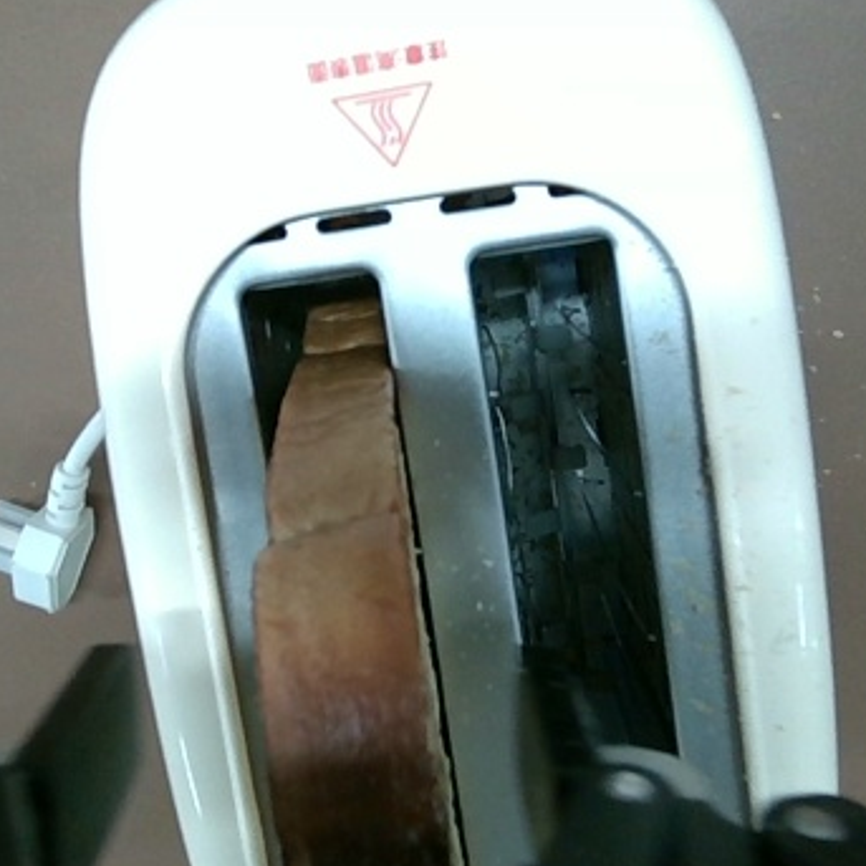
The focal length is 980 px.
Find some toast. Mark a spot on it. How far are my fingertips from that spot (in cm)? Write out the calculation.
Where the fingertips would meet: pixel (325, 688), depth ≈ 16.4 cm
Toast: pixel (352, 662), depth ≈ 11.3 cm
Ahead = object depth − fingertip depth = 11.3 − 16.4 = -5.1 cm
Right of the fingertips ≈ 0.6 cm
Down from the fingertips ≈ -2.2 cm
Distance = √(ahead² + right² + down²) = √((-5.1)² + 0.6² + (-2.2)²) = 5.6 cm
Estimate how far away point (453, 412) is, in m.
0.178
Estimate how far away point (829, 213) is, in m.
0.320
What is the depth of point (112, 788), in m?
0.145
